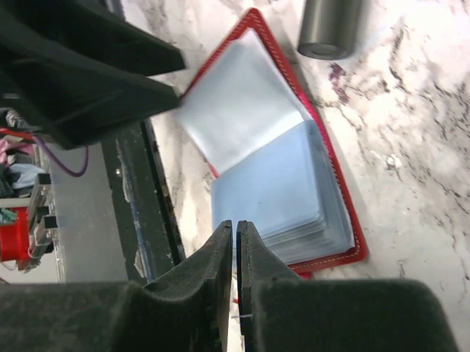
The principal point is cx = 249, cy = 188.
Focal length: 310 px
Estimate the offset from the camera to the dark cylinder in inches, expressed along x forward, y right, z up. 5.7, 1.5, 3.1
